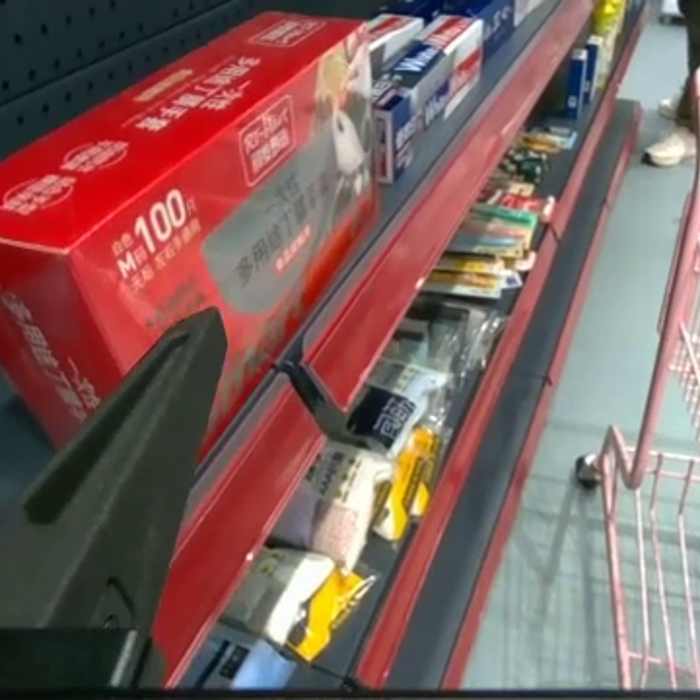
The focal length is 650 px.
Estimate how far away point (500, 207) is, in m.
1.177
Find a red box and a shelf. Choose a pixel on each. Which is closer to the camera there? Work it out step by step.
Red box: pixel (154, 214), depth: about 21.8 cm
Shelf: pixel (385, 273), depth: about 39.0 cm
Compare the depths: 21.8 < 39.0
Closer: red box
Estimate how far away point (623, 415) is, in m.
1.458
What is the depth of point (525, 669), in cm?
107.6
